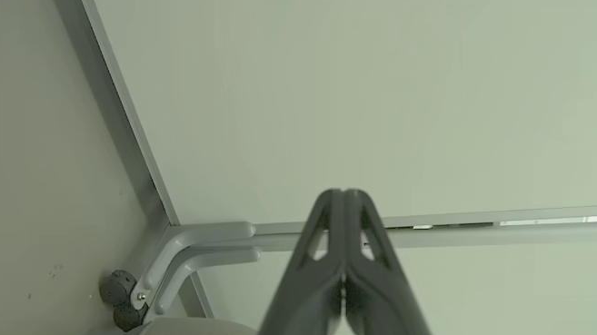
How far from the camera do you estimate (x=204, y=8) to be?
0.71 meters

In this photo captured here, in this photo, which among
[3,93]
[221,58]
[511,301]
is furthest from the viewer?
[511,301]

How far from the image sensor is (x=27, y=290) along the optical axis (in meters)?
0.65

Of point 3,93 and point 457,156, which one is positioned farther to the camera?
point 457,156

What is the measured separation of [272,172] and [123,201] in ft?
1.00

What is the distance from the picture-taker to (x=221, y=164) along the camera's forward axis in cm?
87.0

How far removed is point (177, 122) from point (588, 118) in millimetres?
723

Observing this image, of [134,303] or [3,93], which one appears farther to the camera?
[134,303]

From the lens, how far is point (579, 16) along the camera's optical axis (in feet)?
2.11

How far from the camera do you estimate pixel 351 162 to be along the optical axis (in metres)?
0.83

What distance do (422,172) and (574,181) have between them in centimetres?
28.2

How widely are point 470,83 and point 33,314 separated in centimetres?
76.2

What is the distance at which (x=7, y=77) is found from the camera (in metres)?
0.65

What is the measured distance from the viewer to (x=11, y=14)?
66.6cm

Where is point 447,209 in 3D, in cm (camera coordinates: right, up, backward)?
(29.5, -8.3, -86.2)

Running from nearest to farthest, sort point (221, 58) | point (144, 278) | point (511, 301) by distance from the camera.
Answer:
point (221, 58) < point (144, 278) < point (511, 301)

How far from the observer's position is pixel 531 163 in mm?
785

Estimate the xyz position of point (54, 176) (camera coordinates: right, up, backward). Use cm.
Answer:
(-38.7, -1.5, -72.6)

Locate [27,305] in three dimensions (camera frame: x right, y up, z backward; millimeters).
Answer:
(-390, -200, -652)

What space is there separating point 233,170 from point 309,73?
0.25m

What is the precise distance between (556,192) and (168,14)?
759 millimetres

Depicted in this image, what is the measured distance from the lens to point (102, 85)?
2.830ft
